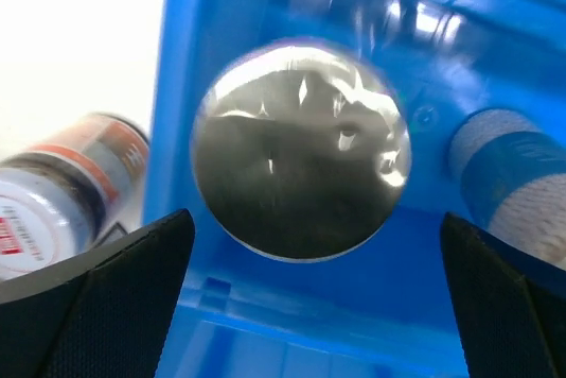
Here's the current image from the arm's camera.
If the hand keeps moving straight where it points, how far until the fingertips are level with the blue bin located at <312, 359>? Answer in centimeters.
1.6 centimeters
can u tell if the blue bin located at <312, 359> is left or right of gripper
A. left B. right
A.
